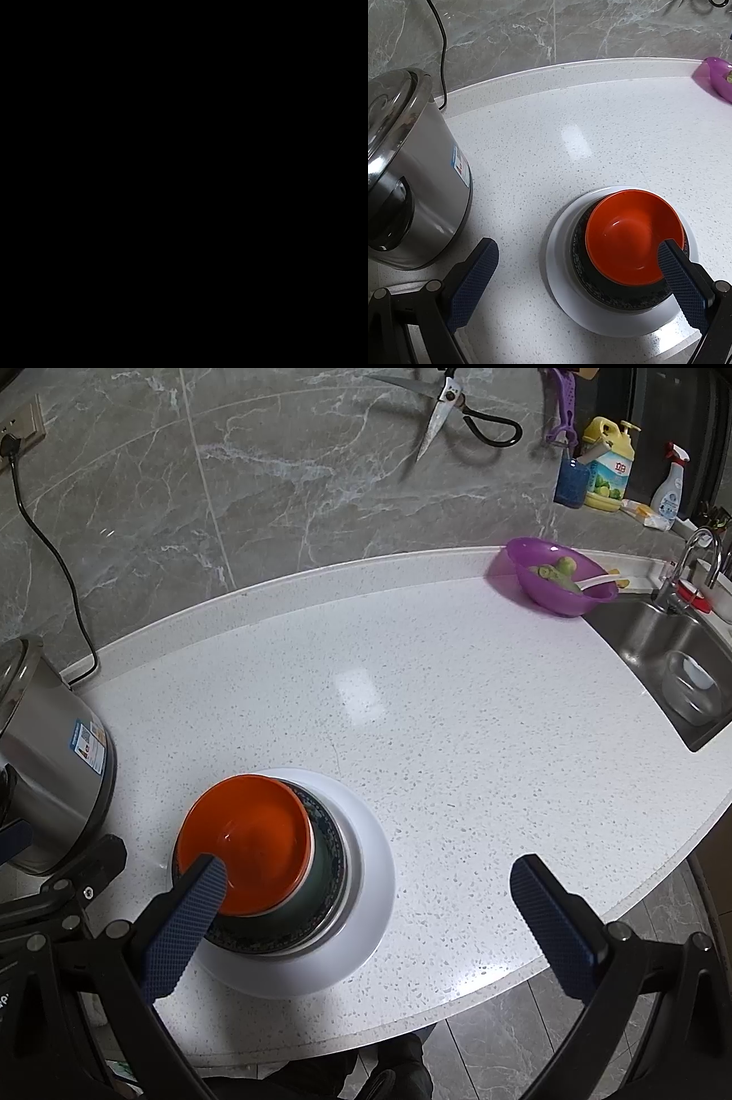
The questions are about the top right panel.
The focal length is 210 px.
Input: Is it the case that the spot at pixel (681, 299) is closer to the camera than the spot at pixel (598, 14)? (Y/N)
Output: Y
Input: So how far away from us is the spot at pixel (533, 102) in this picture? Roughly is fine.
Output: The camera is 16 inches from the spot at pixel (533, 102).
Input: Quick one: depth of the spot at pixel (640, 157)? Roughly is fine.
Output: 12 inches.
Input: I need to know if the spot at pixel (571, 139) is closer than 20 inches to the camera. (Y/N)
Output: Y
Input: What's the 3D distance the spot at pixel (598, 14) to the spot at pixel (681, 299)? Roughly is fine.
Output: Somewhere around 19 inches.
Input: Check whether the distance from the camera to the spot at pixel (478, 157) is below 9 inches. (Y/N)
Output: N
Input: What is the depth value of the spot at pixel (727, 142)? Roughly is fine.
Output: Close to 12 inches.
